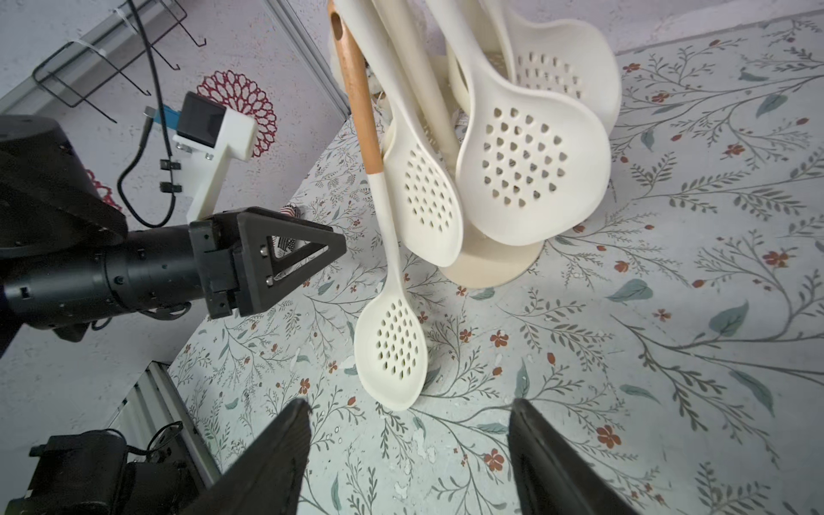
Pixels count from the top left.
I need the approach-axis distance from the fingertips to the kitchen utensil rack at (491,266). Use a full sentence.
Looking down the gripper's axis, the fingertips are behind the kitchen utensil rack at (491,266) by 23 centimetres.
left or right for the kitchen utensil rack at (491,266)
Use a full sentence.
The kitchen utensil rack at (491,266) lies to the gripper's right.
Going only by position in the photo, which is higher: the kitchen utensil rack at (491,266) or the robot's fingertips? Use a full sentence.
In the photo, the kitchen utensil rack at (491,266) appears higher than the robot's fingertips.
